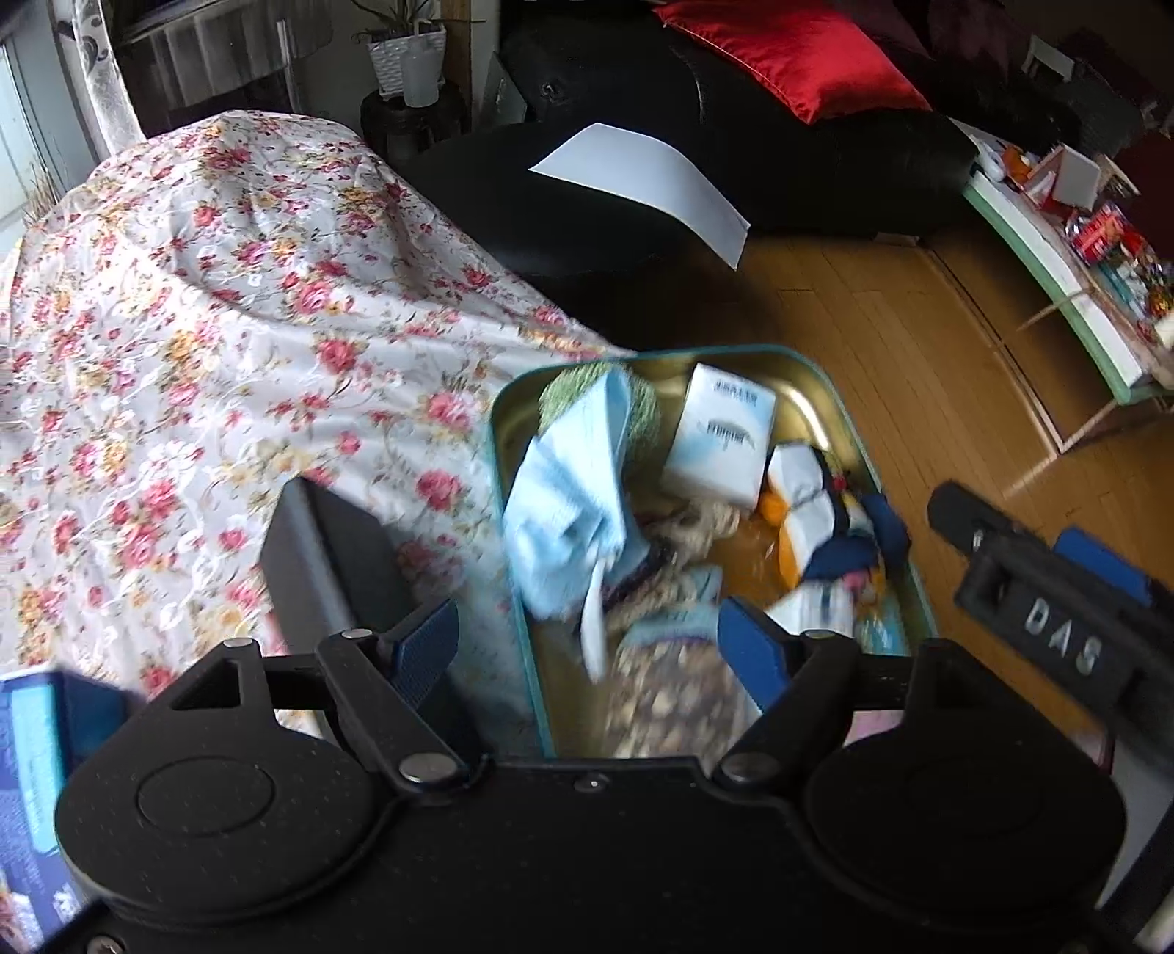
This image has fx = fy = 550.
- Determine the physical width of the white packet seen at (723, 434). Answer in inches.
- 1.9 inches
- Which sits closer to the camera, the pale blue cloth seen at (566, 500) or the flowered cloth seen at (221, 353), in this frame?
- the pale blue cloth
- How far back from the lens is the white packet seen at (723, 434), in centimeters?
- 27.8 centimeters
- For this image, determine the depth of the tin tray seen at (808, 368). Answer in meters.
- 0.302 meters
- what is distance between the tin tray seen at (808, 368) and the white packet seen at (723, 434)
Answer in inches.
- 3.0 inches
